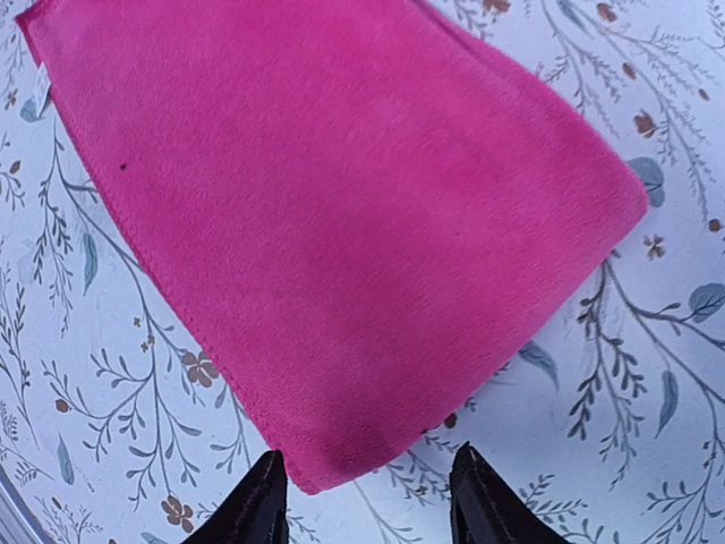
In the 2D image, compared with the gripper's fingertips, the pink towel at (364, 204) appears higher.
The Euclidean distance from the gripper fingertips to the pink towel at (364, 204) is 7.8 cm.
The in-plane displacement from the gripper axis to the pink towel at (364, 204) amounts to 0.1 cm left and 5.4 cm up.
